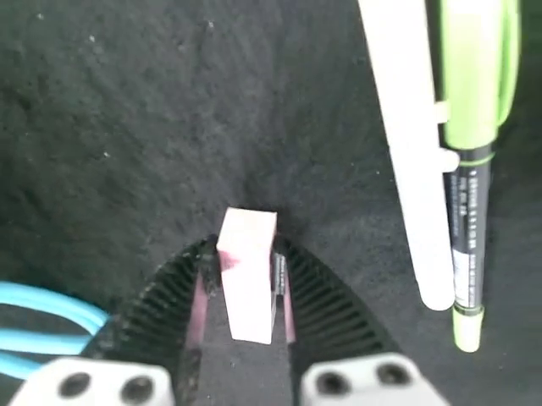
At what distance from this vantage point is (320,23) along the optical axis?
0.090 meters

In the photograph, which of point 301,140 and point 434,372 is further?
point 434,372

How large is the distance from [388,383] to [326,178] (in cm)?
6.0

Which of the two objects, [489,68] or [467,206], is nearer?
[489,68]

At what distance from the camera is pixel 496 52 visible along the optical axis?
0.276 feet

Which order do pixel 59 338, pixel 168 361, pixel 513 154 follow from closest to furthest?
pixel 168 361 → pixel 513 154 → pixel 59 338

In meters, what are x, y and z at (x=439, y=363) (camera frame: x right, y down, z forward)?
(0.079, 0.075, 0.177)

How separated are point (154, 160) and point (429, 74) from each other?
78 mm

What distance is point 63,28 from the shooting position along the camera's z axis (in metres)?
0.094

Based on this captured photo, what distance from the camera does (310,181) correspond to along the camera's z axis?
118mm

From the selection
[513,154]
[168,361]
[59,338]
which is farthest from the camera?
[59,338]

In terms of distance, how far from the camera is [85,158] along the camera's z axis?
118mm

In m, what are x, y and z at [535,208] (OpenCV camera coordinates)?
(0.084, 0.003, 0.120)

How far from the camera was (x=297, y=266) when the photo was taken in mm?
114

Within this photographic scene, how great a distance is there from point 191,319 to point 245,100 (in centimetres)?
5.8

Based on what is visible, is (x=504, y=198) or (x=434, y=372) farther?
(x=434, y=372)

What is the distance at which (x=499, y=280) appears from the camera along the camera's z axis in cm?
14.1

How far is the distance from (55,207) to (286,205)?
0.257ft

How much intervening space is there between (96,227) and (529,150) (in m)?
0.138

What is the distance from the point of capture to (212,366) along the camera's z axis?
19.0 centimetres

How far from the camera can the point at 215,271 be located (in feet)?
0.386

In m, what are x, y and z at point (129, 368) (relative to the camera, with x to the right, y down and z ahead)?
(-0.027, 0.034, 0.077)

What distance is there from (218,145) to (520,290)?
0.124 metres
